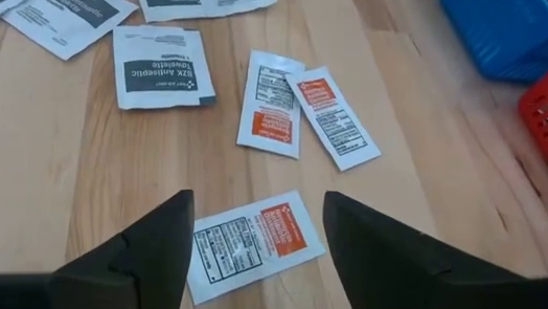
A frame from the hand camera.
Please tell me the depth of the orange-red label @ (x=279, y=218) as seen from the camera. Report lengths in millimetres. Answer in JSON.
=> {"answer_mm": 156}
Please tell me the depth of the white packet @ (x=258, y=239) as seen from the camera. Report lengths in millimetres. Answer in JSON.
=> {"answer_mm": 150}
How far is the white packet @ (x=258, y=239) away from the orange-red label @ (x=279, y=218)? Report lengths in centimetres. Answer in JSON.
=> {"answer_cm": 1.5}
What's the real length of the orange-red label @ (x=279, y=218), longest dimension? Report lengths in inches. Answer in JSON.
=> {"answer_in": 0.9}
